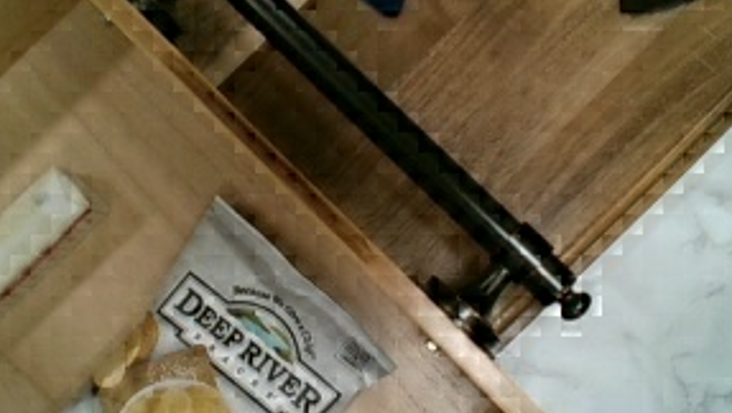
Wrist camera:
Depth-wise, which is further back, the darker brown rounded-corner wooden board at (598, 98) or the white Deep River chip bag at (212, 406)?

The darker brown rounded-corner wooden board, it's more distant.

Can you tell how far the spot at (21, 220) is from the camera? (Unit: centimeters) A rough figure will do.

About 41 cm from the camera.

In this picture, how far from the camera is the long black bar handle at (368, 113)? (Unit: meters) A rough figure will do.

About 0.39 m from the camera.

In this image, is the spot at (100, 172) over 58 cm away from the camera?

no

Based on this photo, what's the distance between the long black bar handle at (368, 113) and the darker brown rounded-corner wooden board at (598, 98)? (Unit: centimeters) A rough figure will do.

My estimate is 15 cm.

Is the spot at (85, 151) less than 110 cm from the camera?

yes

